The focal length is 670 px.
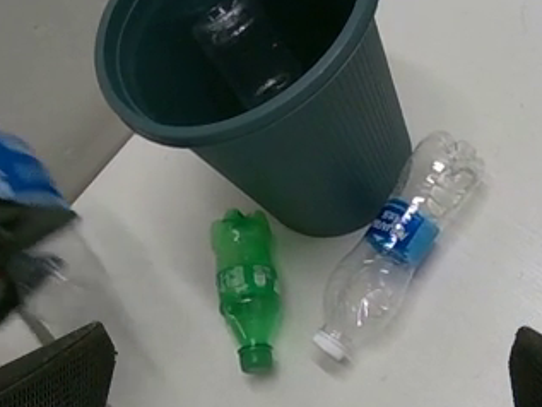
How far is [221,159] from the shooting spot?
0.525 m

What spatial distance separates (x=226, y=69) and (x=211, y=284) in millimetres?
224

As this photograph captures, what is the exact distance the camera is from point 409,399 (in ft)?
1.867

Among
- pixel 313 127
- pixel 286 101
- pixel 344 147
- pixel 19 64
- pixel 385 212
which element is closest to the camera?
pixel 286 101

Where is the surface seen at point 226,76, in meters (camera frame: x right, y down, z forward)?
(-0.039, -0.117, 0.638)

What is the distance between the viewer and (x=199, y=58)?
637 mm

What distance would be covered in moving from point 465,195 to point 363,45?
20.6cm

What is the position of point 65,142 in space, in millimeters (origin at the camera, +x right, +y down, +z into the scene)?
(-251, -73, 864)

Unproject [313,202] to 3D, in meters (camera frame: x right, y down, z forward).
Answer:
(0.039, 0.000, 0.605)

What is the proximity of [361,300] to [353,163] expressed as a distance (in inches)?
5.43

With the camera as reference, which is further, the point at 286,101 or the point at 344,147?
the point at 344,147

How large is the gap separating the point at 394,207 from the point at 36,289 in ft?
1.025

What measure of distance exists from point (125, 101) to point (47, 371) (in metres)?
0.428

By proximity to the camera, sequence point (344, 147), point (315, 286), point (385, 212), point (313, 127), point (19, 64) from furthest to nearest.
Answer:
point (19, 64), point (315, 286), point (385, 212), point (344, 147), point (313, 127)

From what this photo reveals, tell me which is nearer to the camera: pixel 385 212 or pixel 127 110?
pixel 127 110

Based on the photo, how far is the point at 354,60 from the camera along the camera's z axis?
19.15 inches

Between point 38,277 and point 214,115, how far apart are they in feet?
0.706

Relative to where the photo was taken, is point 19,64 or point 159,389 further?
point 19,64

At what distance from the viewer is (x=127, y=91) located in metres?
0.547

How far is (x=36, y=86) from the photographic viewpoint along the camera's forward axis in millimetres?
798

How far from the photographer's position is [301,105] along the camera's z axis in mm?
459

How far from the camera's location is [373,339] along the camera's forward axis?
0.609m

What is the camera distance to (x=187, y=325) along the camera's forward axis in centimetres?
70.1
